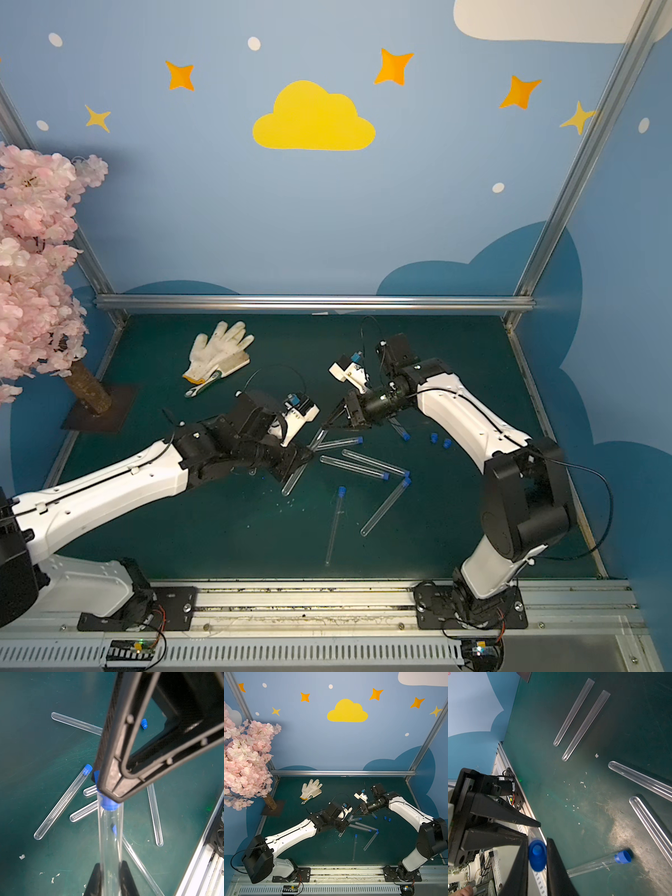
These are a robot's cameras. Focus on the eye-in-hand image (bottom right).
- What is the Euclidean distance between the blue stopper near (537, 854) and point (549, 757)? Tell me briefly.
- Straight-line distance, the blue stopper near (537, 854) to point (549, 757): 11.9 inches.
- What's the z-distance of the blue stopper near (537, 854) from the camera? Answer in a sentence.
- The z-distance from the camera to the blue stopper near (537, 854) is 3.3 inches.
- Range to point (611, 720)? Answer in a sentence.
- The picture puts point (611, 720) at a depth of 9.6 inches.
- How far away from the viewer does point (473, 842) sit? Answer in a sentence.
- The range from the camera to point (473, 842) is 4.3 inches.
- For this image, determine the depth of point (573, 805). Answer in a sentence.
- Point (573, 805) has a depth from the camera of 12.0 inches.
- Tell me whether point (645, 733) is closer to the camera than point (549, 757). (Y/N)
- Y
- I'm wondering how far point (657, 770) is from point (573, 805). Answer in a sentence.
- The 3D distance between point (573, 805) and point (657, 770) comes to 6.2 inches.
